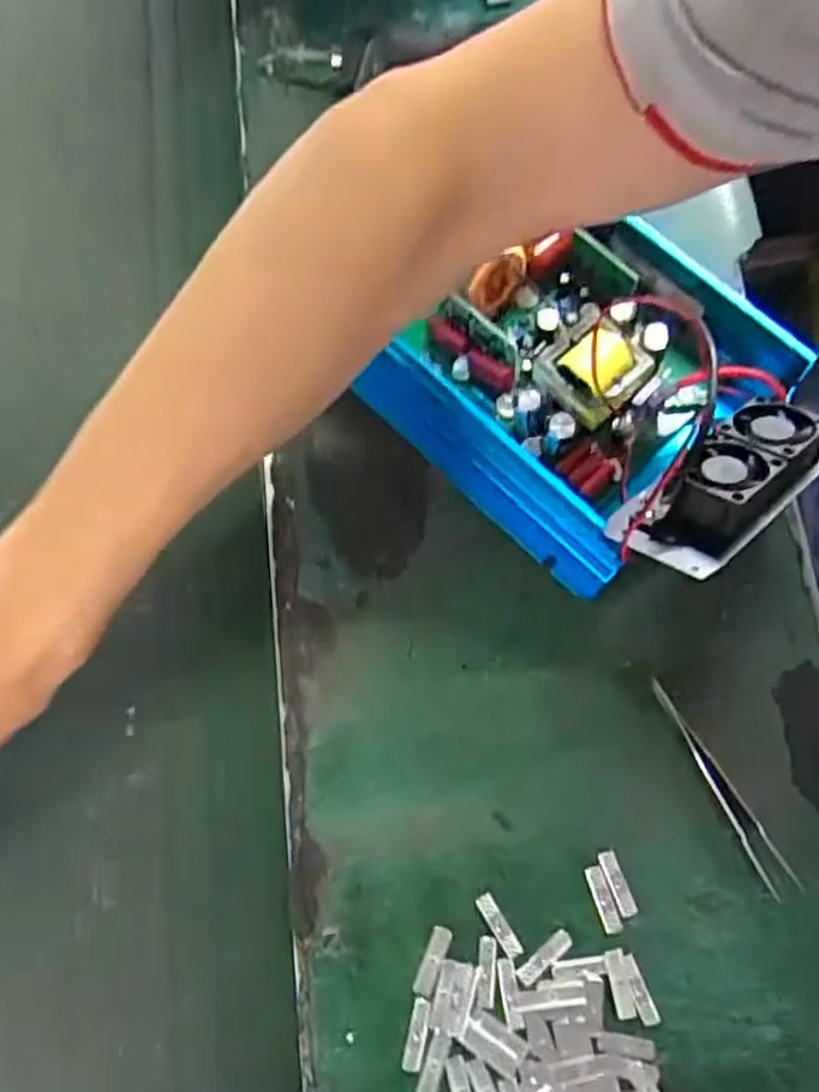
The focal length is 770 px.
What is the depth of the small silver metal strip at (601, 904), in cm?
36.5
